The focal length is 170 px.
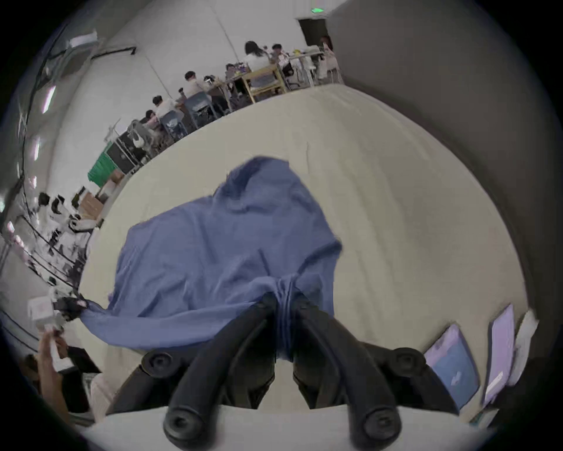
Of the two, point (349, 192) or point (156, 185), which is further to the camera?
point (156, 185)

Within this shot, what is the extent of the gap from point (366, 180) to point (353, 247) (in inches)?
5.88

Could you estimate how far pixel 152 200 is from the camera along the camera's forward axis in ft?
1.81

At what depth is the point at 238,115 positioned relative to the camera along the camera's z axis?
852mm

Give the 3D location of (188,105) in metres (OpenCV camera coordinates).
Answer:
(-1.615, -2.095, 2.118)

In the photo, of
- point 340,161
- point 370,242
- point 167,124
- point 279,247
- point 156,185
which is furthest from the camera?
point 167,124

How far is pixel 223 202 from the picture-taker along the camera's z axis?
14.17 inches

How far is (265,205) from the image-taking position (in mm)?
319

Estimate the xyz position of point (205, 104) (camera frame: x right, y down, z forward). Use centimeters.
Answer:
(-131.6, -210.8, 219.6)

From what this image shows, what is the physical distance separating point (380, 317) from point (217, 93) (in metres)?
3.67

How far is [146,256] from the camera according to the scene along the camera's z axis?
1.131ft

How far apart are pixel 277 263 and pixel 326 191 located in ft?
0.54

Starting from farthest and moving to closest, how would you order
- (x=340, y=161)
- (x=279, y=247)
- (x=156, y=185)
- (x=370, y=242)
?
(x=156, y=185)
(x=340, y=161)
(x=279, y=247)
(x=370, y=242)

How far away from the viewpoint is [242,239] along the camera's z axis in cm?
29.3

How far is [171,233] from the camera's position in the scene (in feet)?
1.22

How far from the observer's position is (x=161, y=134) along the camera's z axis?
2.77m

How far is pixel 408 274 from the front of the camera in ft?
0.60

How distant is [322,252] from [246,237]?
0.442 ft

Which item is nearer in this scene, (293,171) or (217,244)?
(217,244)

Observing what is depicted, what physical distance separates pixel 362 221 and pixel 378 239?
42mm

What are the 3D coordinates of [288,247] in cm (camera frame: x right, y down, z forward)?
(1.2, 3.5, 26.1)

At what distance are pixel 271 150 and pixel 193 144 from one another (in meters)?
0.65

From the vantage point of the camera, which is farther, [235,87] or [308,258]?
[235,87]
